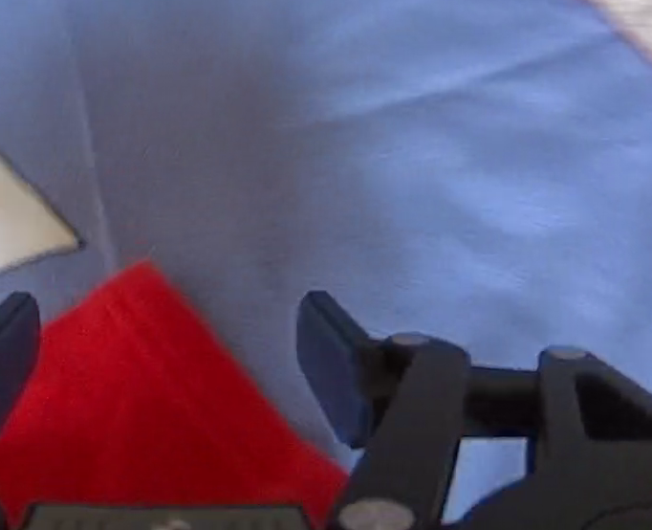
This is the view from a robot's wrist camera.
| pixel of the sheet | (373,99) |
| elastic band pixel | elastic band not found |
